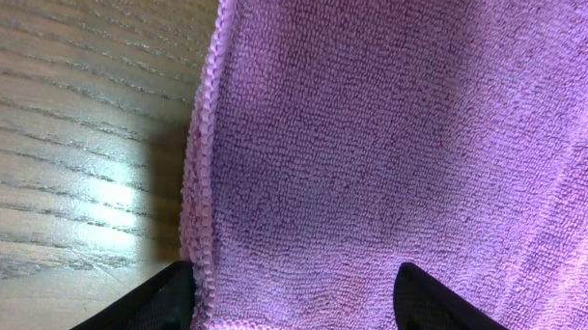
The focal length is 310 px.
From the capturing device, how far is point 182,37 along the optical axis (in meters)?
0.086

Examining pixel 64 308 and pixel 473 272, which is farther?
pixel 473 272

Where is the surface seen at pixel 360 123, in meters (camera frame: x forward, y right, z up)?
(0.102, 0.022, 0.013)

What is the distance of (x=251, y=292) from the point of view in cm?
10.7

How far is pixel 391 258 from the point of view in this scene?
0.118 meters

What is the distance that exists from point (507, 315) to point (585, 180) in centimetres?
6.7

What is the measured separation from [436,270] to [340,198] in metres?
0.055

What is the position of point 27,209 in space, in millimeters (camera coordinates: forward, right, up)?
(89, -77, -13)

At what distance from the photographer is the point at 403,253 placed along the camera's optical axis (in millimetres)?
119

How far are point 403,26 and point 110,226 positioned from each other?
0.109 m

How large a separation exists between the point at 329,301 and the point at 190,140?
3.00 inches

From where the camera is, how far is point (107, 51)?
83mm

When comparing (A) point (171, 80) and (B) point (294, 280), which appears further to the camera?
(B) point (294, 280)

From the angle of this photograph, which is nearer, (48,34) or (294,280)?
(48,34)

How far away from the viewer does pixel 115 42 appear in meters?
0.083

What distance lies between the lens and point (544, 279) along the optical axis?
13.9 centimetres

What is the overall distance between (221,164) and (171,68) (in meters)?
0.030

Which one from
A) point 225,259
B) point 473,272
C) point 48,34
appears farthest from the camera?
point 473,272

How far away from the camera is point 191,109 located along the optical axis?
9.1 cm

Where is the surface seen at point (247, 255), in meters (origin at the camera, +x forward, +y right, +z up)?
(0.104, -0.015, -0.030)

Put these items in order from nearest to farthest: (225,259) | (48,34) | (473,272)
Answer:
1. (48,34)
2. (225,259)
3. (473,272)

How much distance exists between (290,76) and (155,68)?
0.124 feet

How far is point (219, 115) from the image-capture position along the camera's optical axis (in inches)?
3.62
